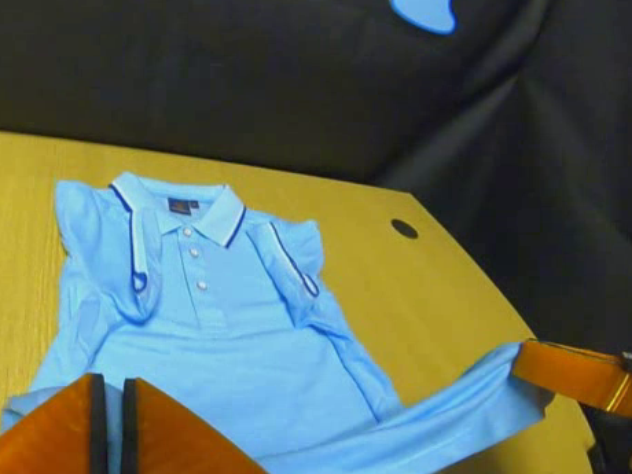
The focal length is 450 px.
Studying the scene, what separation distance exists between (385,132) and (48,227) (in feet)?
1.874

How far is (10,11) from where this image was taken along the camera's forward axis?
1.098 ft

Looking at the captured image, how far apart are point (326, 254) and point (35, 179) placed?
0.353 metres

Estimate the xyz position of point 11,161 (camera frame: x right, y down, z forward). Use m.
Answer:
(-0.338, -0.098, 0.401)

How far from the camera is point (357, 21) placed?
1.845 feet

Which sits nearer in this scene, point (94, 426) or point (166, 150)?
point (94, 426)

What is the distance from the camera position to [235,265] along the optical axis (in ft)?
1.405

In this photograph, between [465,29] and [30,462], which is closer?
[30,462]

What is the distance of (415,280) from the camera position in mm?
578

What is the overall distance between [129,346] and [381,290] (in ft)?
1.028

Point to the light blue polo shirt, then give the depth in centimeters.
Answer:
(205,323), 34.7 centimeters

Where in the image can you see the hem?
[425,419]

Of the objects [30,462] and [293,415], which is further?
[293,415]

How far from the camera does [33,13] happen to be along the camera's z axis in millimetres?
352

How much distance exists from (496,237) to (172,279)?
66.6 cm

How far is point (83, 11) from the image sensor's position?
1.253 feet

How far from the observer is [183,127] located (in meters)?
0.561

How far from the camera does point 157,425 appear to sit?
10.6 cm

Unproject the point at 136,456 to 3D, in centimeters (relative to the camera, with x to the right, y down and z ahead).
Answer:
(-3.7, 6.2, 8.9)
